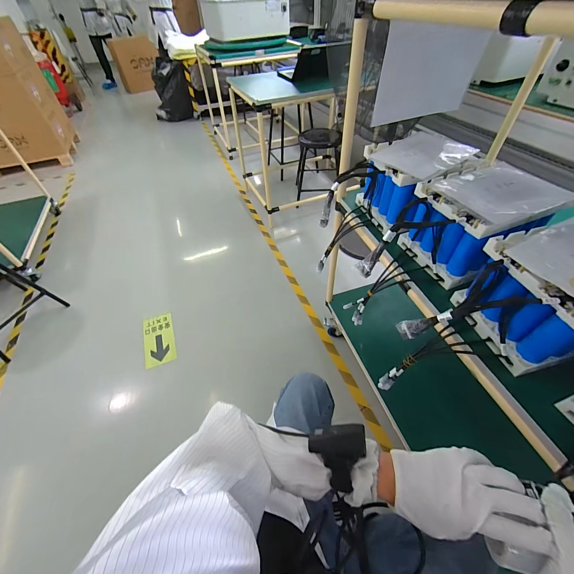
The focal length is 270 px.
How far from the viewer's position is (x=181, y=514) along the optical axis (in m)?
0.194

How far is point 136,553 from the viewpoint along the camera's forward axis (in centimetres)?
16.8

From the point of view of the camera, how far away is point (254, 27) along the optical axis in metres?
1.973

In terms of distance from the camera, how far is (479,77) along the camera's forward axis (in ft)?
3.530

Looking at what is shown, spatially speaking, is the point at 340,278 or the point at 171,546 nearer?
the point at 171,546

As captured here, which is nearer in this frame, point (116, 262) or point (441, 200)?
point (441, 200)

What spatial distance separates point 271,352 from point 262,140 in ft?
3.617

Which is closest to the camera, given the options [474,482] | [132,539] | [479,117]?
[132,539]

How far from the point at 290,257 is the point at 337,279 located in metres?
0.738

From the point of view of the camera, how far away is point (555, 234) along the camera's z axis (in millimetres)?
433

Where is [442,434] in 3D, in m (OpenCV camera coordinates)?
(0.459, 0.434, 0.793)

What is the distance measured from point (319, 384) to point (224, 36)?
2562mm

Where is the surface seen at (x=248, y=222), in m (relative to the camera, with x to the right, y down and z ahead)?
(-0.277, -0.462, 1.932)

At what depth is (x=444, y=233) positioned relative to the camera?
0.561m

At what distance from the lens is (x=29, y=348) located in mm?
1347

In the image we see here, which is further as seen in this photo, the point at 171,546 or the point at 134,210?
the point at 134,210

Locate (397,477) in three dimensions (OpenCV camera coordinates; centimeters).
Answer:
(13.4, 23.2, 32.7)

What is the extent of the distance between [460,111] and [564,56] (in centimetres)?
29.3

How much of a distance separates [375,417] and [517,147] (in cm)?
124.3

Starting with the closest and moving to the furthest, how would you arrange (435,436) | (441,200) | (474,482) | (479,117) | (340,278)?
(474,482) < (441,200) < (435,436) < (479,117) < (340,278)

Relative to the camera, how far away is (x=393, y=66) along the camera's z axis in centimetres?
63.5

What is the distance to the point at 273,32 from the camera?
6.612ft

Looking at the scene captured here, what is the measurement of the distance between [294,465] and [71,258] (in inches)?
83.73
